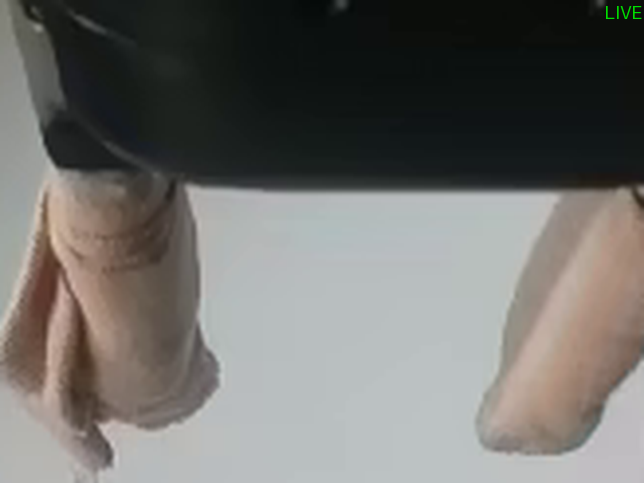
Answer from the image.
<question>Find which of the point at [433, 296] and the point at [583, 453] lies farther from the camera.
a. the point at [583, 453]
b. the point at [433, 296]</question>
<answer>b.</answer>
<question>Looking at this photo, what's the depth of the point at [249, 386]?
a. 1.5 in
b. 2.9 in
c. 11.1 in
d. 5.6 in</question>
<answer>c.</answer>
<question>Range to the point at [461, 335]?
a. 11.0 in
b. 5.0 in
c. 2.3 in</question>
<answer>a.</answer>
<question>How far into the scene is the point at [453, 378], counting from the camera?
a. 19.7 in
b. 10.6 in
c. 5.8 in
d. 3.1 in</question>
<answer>b.</answer>
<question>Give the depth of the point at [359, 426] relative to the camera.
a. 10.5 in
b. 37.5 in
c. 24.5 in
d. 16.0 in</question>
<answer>a.</answer>
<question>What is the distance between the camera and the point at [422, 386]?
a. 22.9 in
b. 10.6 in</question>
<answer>b.</answer>
